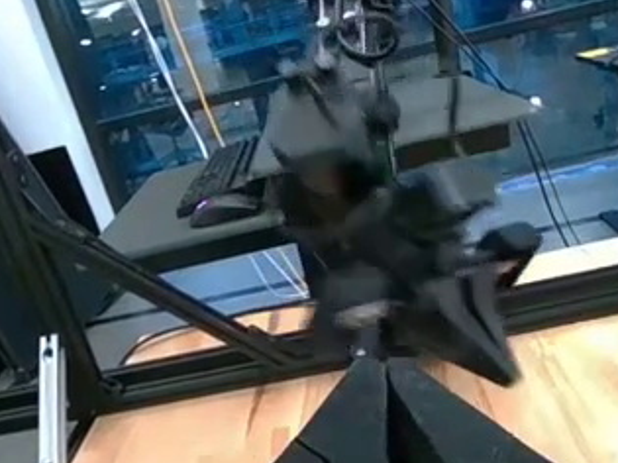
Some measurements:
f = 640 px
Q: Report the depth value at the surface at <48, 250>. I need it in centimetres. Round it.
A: ~65 cm
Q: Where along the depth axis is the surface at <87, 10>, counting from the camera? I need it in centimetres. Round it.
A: ~347 cm
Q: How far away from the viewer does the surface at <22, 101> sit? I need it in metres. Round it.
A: ~3.42 m
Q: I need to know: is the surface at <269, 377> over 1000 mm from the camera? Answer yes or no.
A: no
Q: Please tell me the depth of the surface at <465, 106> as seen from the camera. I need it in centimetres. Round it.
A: ~116 cm
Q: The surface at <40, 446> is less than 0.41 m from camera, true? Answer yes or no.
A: no
